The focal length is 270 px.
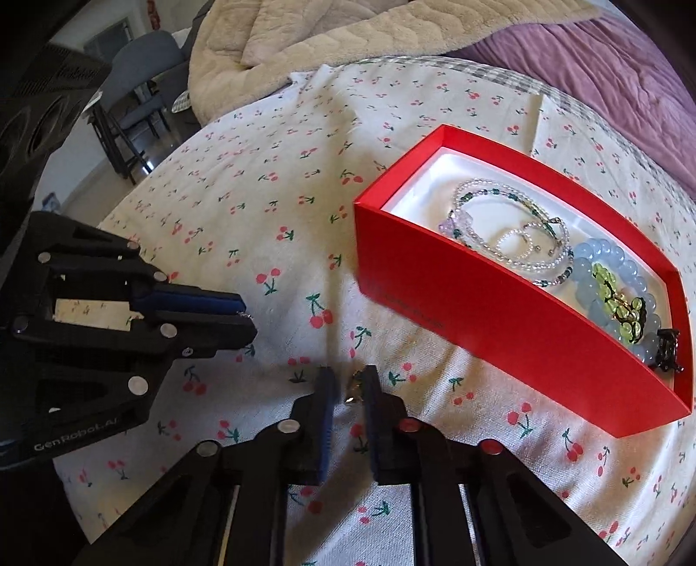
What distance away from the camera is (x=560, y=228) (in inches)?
3.94

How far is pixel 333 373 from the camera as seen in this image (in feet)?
0.381

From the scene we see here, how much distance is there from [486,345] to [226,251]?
0.155 m

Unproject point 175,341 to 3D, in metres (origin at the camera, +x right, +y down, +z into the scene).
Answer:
(-0.064, 0.013, 0.084)

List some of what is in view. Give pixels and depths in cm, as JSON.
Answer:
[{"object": "small earring", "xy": [355, 388], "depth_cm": 11.3}]

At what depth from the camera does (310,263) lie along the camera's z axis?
14.1 cm

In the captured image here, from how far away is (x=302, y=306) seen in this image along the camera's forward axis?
0.429ft

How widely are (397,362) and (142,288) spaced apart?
119 millimetres

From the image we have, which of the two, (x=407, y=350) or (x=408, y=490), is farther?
(x=407, y=350)

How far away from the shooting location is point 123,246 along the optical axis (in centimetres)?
9.5

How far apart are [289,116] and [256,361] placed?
315mm

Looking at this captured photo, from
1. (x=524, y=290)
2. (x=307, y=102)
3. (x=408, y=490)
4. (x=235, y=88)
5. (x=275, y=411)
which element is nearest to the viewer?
(x=524, y=290)

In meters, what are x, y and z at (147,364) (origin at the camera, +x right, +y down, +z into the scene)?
(-0.069, 0.020, 0.070)

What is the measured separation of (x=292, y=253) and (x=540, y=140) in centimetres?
25.9

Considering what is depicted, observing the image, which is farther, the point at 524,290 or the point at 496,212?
the point at 496,212

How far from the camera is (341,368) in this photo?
118mm

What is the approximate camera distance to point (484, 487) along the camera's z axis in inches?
2.08

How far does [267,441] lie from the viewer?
0.069 metres
